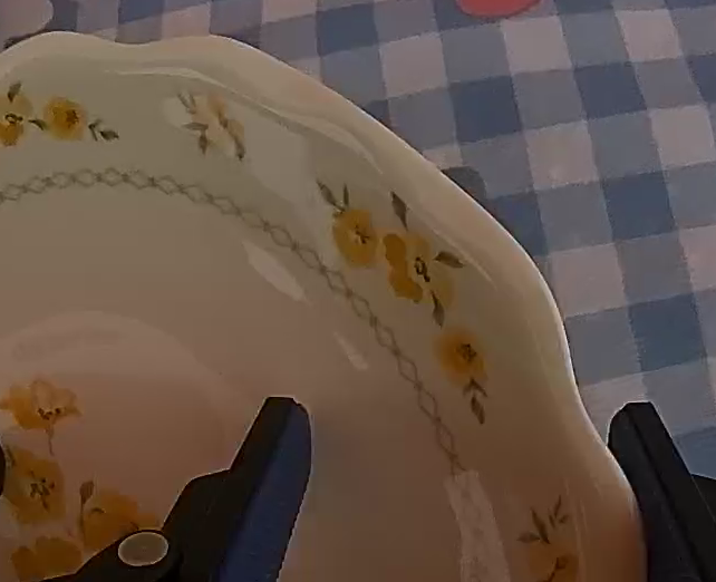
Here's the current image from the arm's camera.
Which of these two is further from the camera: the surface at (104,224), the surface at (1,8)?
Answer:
surface at (1,8)
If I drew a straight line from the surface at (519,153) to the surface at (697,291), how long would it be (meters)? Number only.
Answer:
0.049
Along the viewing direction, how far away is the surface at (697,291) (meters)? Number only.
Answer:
0.131
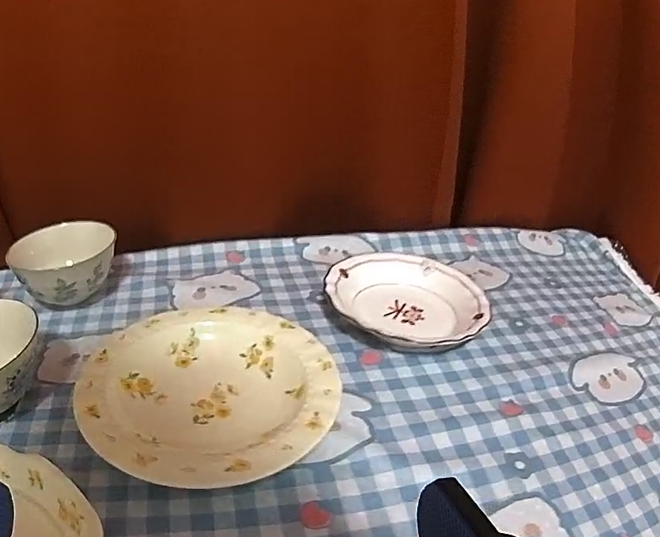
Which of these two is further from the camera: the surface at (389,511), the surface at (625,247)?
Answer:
surface at (625,247)
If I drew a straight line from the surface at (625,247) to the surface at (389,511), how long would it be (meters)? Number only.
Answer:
0.660
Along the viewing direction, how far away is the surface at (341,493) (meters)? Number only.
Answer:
0.308
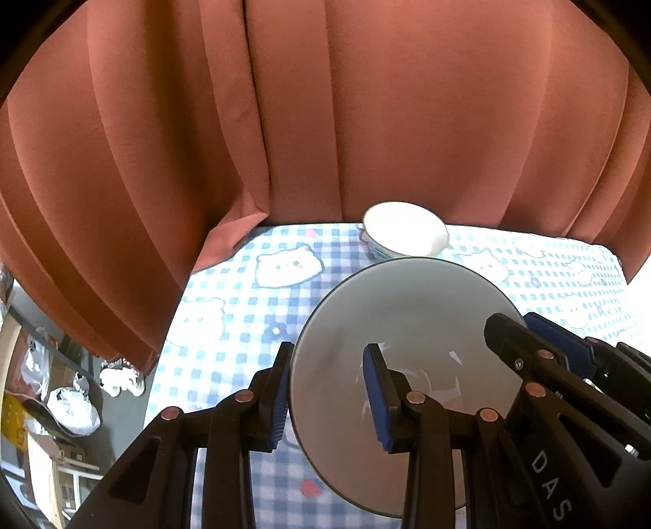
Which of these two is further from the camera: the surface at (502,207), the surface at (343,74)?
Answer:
surface at (502,207)
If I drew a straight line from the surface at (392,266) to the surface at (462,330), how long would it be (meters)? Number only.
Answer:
0.053
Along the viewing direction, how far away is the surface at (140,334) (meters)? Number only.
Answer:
0.574
